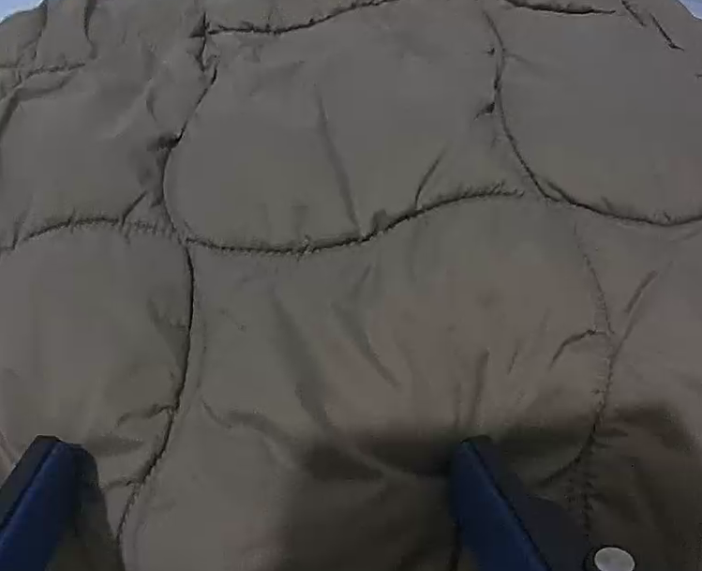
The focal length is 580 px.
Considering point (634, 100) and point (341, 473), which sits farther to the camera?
point (634, 100)

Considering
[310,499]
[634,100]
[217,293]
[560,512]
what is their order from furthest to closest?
[634,100] → [217,293] → [310,499] → [560,512]

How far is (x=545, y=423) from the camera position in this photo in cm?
11.3

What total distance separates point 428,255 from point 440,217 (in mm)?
11

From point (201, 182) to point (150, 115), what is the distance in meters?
0.037

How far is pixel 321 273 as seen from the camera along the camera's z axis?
0.428 ft

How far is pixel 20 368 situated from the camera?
11.7cm

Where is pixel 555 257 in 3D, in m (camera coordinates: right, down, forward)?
(0.049, -0.007, 0.131)

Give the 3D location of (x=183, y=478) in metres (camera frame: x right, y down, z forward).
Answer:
(-0.033, 0.039, 0.107)

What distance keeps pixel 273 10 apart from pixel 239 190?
8.8 cm

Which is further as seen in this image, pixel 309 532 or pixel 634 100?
pixel 634 100

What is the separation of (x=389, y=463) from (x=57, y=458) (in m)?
0.065

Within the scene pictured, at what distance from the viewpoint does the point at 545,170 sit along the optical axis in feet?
0.474

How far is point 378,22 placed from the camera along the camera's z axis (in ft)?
0.584

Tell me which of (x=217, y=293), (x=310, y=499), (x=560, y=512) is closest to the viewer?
(x=560, y=512)

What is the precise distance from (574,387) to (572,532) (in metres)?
0.042

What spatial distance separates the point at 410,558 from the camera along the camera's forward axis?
4.05 inches

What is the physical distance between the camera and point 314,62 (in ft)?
0.554

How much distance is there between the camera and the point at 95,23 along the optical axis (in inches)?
8.08

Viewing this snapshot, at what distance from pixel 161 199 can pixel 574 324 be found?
107 mm

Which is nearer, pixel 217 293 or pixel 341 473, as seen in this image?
pixel 341 473

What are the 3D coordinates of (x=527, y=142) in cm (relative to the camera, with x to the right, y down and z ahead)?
(4.9, -3.8, 14.9)

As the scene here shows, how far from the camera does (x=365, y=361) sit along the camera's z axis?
0.392ft
